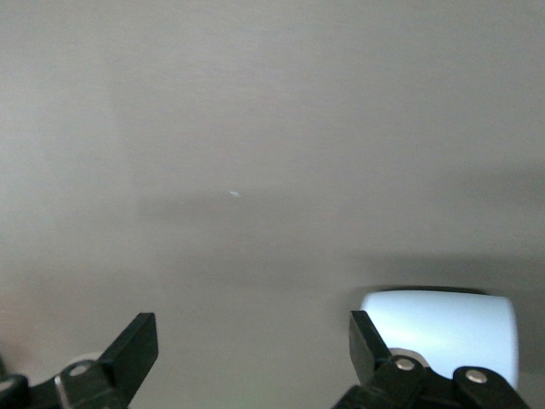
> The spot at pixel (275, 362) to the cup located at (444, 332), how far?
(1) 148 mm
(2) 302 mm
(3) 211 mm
3
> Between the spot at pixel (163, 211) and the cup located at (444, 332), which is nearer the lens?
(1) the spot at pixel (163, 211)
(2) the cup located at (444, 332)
2
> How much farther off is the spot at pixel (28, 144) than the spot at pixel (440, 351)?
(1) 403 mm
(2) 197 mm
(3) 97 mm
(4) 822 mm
2
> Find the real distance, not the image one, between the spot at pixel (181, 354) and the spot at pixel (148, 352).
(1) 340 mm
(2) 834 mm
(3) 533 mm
1
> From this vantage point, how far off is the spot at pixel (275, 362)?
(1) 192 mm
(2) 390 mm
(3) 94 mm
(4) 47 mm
2
